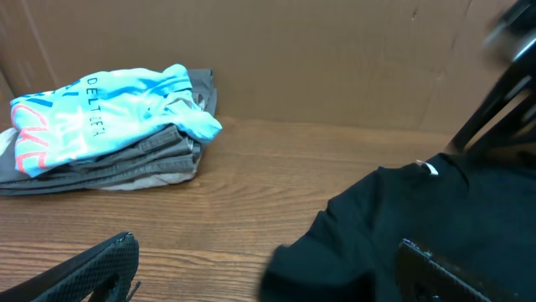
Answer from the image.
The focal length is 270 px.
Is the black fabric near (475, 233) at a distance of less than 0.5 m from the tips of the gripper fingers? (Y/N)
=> Y
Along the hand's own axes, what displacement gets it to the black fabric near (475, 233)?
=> 0.254 m to the right, 0.164 m down, 0.183 m forward
